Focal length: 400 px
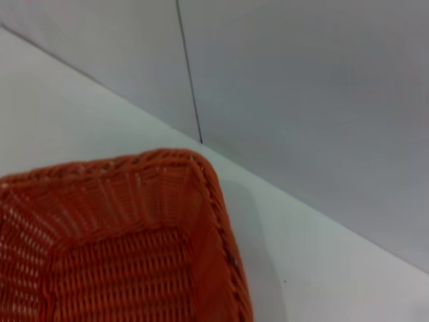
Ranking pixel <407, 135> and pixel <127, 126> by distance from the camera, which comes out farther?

pixel <127, 126>

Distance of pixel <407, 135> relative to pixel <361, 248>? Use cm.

~16.4 centimetres

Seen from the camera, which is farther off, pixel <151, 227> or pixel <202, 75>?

pixel <151, 227>

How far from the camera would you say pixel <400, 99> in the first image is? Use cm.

~26.2 centimetres

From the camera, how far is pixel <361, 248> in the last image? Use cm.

~40.6 centimetres

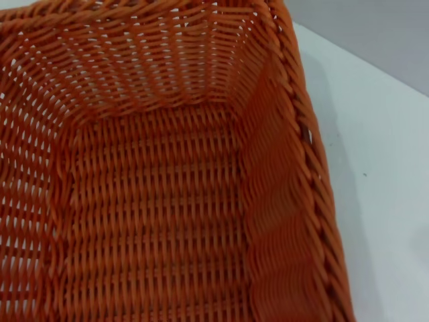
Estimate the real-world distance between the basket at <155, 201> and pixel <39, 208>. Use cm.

~8.0 centimetres

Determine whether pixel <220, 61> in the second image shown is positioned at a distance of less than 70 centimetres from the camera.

yes

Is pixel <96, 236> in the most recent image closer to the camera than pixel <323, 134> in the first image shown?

yes

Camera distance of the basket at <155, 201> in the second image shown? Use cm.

~29.3 centimetres

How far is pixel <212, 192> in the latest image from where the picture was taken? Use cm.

~29.4 centimetres

